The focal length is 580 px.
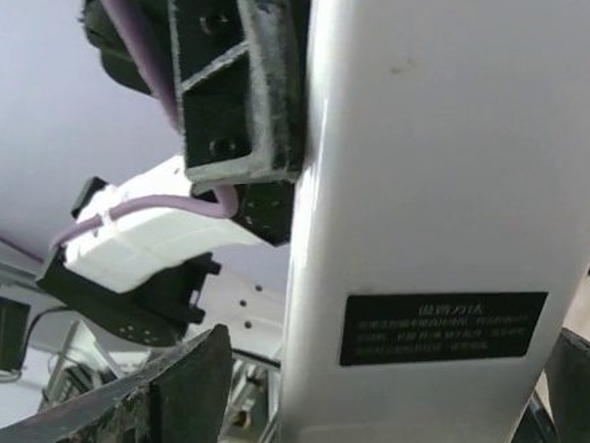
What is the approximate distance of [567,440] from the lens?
0.12 meters

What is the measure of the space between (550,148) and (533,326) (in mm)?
35

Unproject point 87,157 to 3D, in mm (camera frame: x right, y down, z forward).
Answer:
(-255, -78, 793)

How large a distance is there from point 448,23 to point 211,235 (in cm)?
31.7

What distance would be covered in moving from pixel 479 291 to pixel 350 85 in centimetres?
4.1

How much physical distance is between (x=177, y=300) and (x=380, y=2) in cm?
44.5

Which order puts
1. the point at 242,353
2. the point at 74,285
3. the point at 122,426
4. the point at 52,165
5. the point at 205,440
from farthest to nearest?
the point at 52,165 > the point at 242,353 > the point at 74,285 > the point at 205,440 > the point at 122,426

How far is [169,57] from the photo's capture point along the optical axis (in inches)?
9.70

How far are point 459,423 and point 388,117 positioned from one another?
2.60 inches

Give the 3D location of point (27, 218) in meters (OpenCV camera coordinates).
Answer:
(-0.344, -0.002, 0.836)

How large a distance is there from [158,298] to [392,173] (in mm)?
426

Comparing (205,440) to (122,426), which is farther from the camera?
(205,440)

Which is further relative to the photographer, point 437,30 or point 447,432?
point 447,432

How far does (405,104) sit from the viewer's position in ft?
0.25

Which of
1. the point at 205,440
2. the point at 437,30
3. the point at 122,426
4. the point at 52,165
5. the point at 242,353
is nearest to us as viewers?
the point at 437,30

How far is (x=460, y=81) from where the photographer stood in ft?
0.24

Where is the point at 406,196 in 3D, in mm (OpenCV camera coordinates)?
(16, -4, 84)

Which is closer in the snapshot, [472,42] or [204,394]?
[472,42]

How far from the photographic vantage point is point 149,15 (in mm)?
232

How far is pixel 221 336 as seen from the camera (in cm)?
14.4

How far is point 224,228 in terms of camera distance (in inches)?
14.40

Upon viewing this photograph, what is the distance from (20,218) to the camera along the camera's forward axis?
836 millimetres

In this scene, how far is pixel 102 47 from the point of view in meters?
0.26
